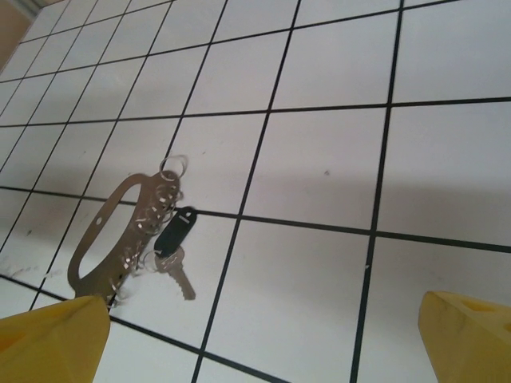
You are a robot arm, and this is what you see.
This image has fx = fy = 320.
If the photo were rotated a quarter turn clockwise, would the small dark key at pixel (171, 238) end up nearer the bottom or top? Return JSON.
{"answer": "top"}
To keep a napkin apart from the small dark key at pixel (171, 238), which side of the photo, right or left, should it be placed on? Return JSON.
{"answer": "right"}
